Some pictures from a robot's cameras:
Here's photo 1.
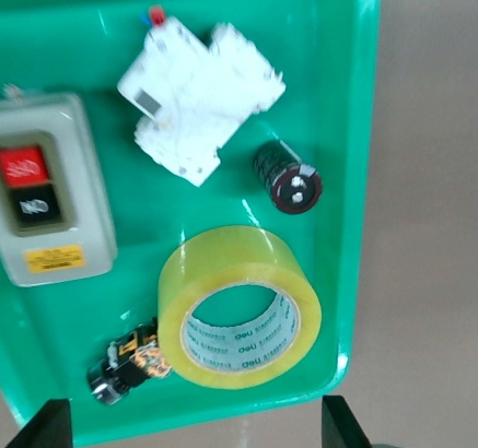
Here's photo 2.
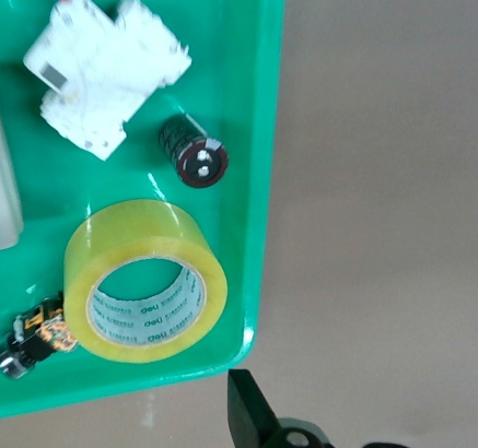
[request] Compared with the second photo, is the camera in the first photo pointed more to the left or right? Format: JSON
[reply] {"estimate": "left"}
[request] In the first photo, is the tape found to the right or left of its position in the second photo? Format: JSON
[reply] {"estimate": "right"}
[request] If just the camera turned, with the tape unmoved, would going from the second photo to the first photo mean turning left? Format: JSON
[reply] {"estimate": "yes"}
